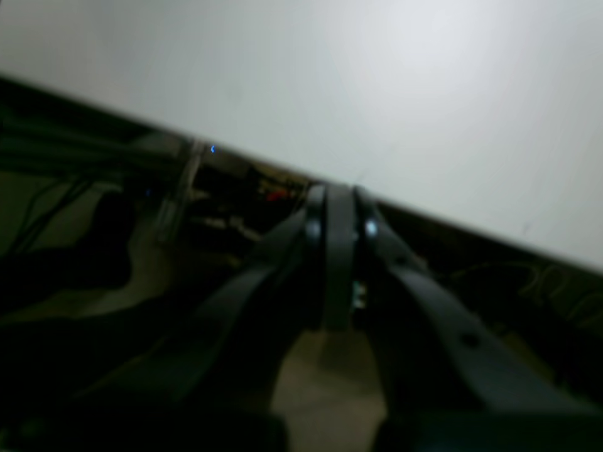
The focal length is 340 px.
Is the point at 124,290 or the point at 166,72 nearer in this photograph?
the point at 166,72

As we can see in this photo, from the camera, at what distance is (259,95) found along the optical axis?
0.606 feet

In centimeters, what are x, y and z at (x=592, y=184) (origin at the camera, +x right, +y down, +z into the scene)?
(13.9, -2.0, 15.1)

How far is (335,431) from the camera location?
92.4 centimetres

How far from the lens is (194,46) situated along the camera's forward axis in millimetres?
191

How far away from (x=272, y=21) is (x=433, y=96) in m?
0.092

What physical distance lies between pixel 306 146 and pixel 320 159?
0.033 feet

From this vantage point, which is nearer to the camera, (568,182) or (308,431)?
(568,182)

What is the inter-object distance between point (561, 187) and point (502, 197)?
0.027m

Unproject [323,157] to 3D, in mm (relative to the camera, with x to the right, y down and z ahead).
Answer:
(12, -36, 179)

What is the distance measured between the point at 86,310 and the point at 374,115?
40.30 inches

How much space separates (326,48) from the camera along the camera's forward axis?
17.5 centimetres

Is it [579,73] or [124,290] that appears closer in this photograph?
[579,73]

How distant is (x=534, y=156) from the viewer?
15.6 centimetres

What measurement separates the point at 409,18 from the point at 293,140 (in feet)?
0.273

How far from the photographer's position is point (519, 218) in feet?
0.522

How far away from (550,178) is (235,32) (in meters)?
0.177

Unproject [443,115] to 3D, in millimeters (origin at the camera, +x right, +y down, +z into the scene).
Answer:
(71, -55, 165)

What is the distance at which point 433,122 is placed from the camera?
16.6cm

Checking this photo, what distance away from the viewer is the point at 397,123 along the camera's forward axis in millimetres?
170

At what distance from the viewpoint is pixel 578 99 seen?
5.90 inches
